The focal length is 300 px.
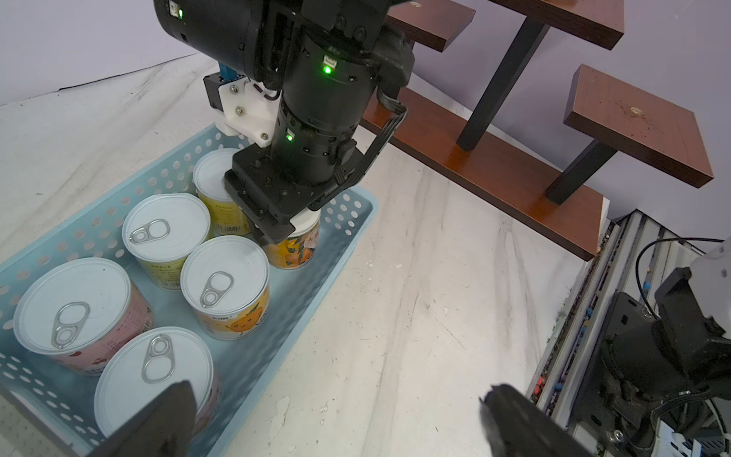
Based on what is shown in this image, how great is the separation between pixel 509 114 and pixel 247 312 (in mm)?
584

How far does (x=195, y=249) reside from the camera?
26.8 centimetres

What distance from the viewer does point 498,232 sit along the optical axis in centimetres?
46.4

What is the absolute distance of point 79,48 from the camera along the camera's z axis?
0.406 m

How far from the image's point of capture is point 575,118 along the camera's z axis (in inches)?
14.49

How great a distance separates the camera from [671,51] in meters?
0.446

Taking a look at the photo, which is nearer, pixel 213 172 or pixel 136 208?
pixel 136 208

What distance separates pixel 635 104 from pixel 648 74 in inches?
4.09

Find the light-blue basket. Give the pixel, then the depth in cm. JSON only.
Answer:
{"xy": [72, 240], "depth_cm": 24.0}

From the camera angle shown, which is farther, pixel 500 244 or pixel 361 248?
pixel 500 244

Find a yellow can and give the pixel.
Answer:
(217, 183)

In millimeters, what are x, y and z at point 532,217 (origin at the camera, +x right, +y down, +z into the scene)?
(250, -15, 478)

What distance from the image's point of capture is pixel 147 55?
479 mm

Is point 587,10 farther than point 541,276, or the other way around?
point 541,276

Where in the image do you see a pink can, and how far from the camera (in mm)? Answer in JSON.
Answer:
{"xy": [152, 374], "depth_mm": 210}

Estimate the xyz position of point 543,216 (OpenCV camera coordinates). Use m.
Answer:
(0.270, -0.018, 0.486)

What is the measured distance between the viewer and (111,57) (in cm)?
44.3

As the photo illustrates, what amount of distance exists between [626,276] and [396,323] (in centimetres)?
37.0

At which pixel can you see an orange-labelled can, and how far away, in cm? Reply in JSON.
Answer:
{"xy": [296, 245], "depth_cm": 31.1}

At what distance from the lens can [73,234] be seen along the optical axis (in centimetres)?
23.9

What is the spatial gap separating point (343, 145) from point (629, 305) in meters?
0.450
